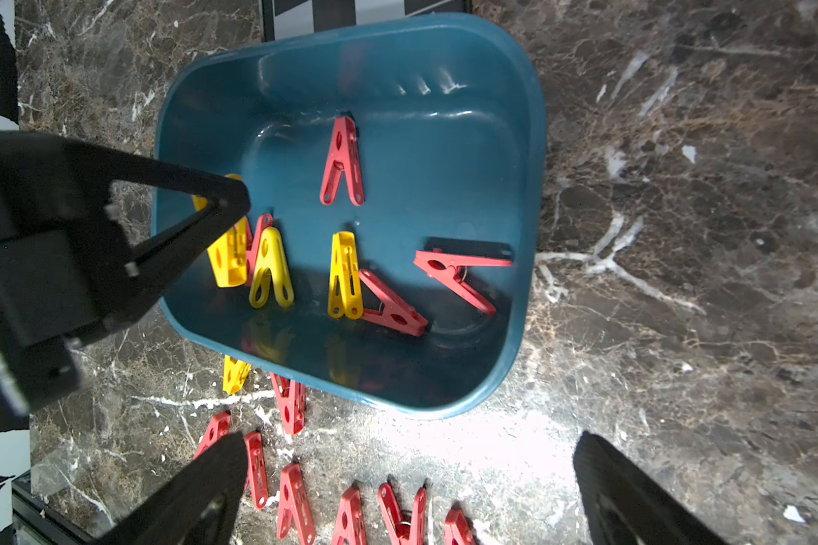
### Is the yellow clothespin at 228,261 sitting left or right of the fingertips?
left

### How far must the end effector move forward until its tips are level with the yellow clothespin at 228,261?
0.096 meters

